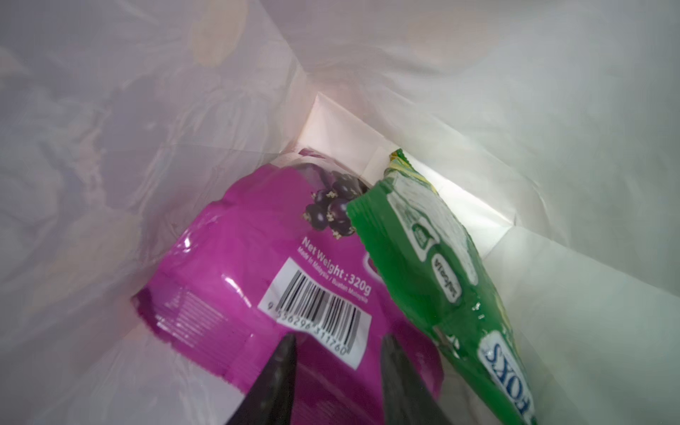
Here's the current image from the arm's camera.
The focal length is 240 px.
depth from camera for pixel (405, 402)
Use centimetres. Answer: ~6.4 cm
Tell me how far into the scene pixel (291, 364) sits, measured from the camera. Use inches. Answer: ~3.3 in
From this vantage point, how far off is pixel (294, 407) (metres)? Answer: ~0.109 m
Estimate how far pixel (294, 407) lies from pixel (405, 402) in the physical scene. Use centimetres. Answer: ~6.8 cm
